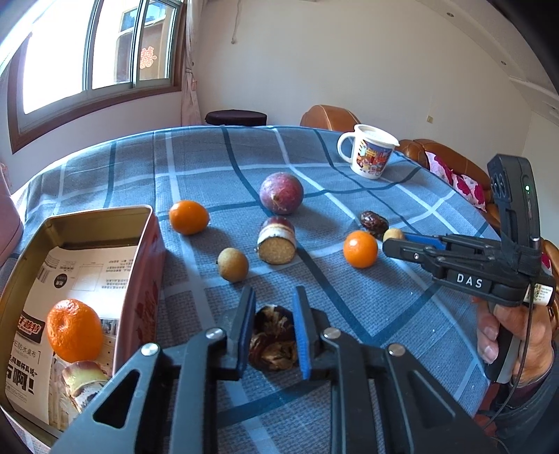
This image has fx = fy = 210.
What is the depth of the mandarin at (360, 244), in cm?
20.4
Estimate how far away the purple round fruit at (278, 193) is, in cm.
23.9
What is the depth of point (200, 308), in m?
0.151
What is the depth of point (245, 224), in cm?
23.7
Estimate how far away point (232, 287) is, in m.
0.171
